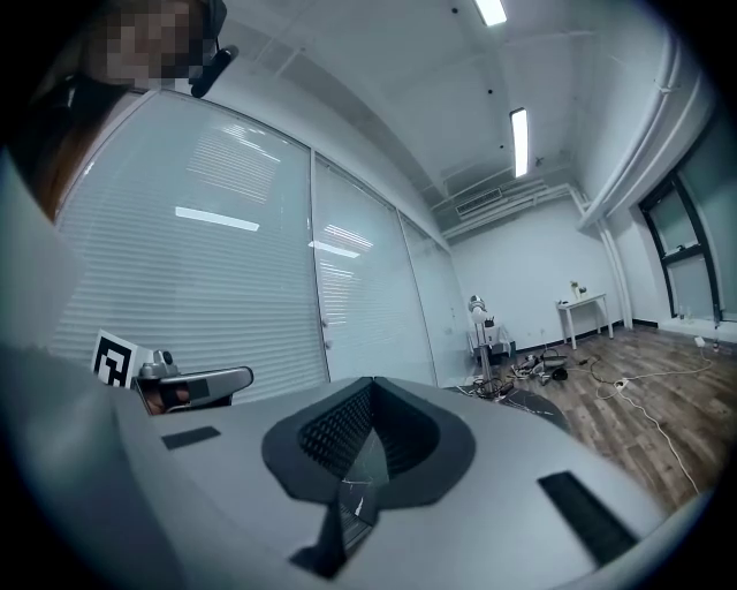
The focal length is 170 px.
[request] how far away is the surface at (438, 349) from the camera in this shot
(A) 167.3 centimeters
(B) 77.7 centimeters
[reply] A
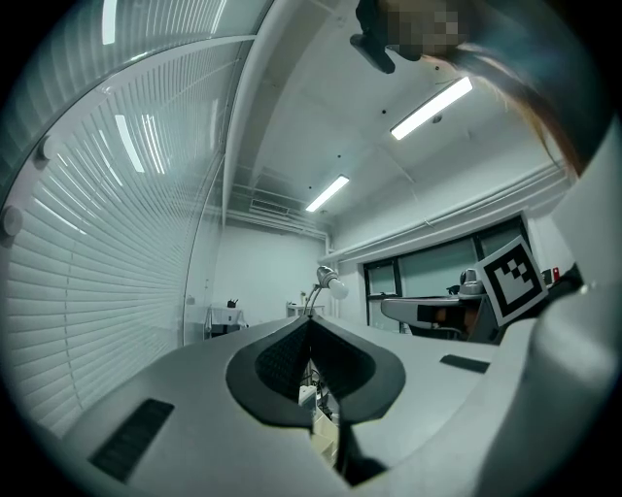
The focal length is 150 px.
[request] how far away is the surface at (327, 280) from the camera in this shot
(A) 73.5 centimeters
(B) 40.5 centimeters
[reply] B
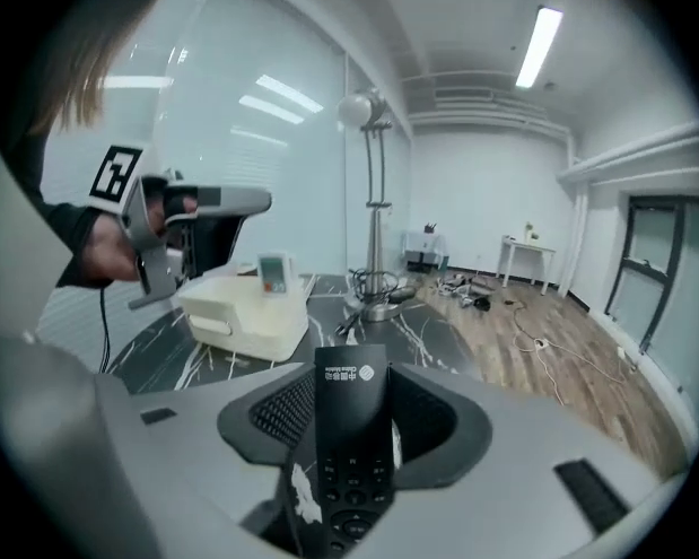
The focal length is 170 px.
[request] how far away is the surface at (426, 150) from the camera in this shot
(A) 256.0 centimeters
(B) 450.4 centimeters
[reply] A
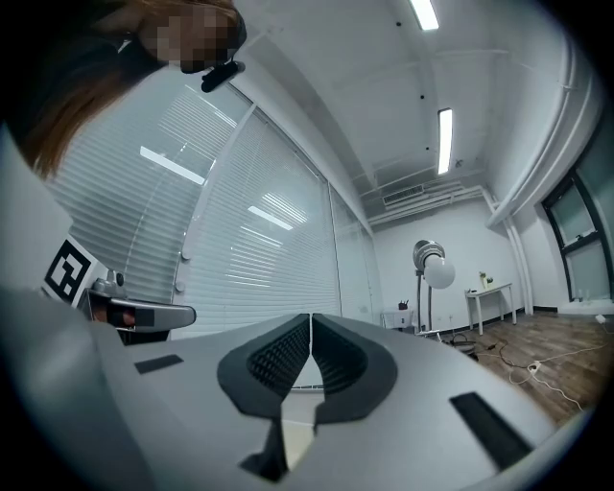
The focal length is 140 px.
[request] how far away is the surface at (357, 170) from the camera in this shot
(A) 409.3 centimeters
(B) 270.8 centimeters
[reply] B
